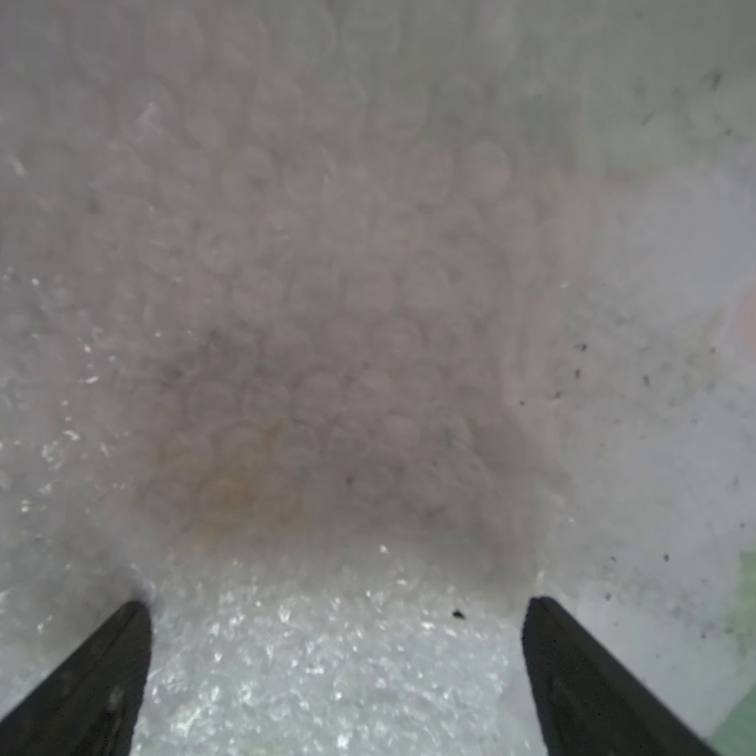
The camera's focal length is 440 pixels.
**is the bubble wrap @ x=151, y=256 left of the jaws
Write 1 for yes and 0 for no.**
1

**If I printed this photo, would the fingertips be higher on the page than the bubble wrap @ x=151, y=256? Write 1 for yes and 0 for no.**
0.

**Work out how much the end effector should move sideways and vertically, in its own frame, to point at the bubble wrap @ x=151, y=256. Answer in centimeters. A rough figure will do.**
Shift 4 cm left and 7 cm up.

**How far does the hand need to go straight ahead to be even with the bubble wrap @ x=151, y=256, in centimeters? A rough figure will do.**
Close to 2 cm.

